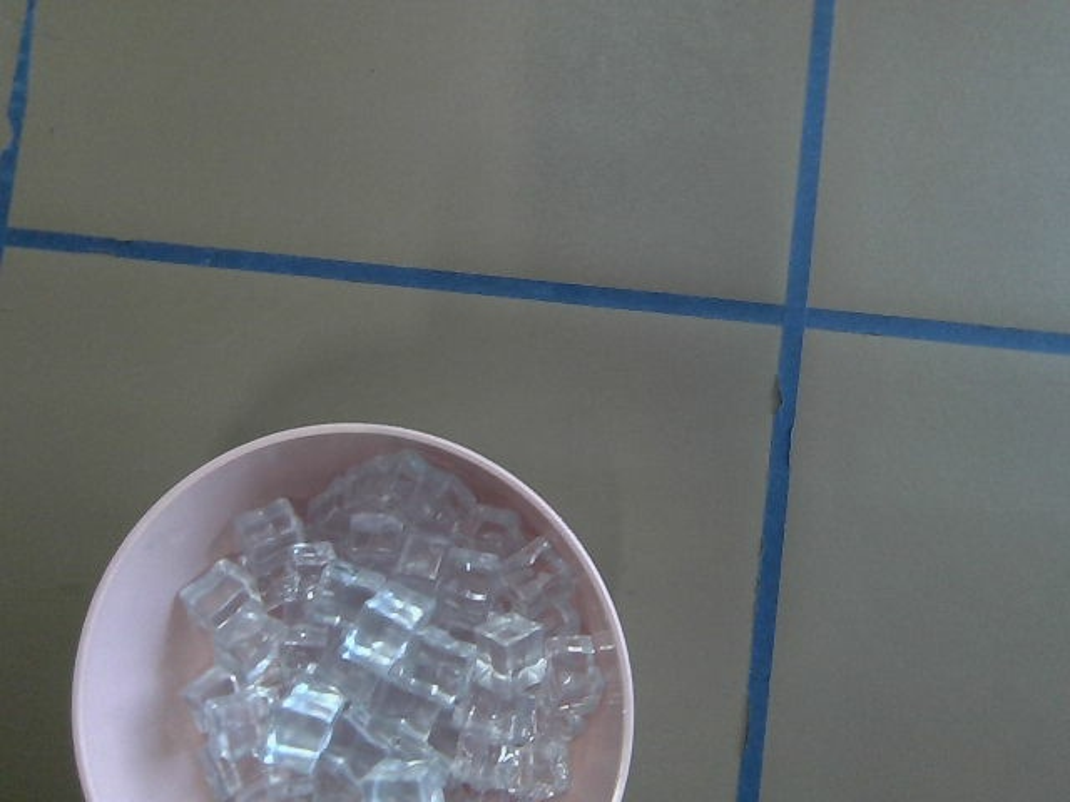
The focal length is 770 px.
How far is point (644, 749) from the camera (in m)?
0.361
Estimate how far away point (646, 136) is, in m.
0.380
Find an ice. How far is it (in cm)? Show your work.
Position in the image: (224, 588)
Edges: (190, 613), (248, 574)
Size in the image = sqrt((248 - 190)**2 + (613 - 574)**2) = 70 px
Actual size ~ 2.8 cm
Distance = focal length * actual size / size in the image = 770 * 2.8 / 70 = 30.8 cm
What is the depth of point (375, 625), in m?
0.311
